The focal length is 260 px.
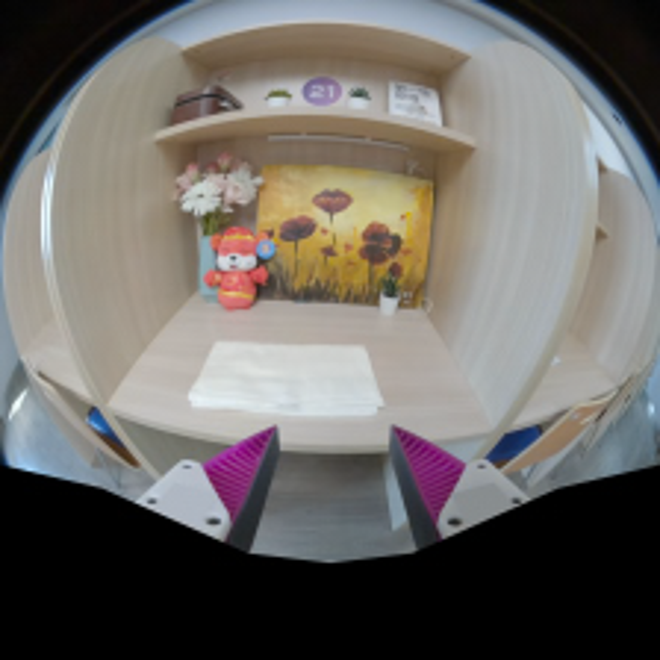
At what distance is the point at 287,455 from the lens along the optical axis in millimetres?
1079

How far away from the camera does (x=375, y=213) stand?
0.649 metres

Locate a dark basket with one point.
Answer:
(201, 104)

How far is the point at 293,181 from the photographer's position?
24.18 inches

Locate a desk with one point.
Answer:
(178, 399)

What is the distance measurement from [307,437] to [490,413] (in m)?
0.331

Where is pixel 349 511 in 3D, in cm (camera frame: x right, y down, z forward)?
(7.6, 74.6, 86.0)

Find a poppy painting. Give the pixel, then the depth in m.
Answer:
(343,234), 0.671 m

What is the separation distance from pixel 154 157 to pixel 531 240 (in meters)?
0.776

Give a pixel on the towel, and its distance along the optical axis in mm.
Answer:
(287, 378), 456 mm

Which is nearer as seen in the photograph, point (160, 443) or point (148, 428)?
point (148, 428)

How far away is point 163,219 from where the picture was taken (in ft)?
1.678

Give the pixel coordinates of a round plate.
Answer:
[319, 92]

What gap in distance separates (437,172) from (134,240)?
0.804 m

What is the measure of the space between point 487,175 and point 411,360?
435mm

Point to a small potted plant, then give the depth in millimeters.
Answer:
(387,290), 700 millimeters

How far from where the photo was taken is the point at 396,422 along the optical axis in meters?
0.398

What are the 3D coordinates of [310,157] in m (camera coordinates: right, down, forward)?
(-0.056, -0.487, 0.613)

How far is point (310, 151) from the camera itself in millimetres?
604

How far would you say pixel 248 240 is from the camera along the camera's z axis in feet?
2.051

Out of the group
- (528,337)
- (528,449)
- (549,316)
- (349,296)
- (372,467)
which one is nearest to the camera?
(549,316)

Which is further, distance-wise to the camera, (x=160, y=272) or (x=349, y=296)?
(x=349, y=296)

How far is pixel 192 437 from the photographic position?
354mm
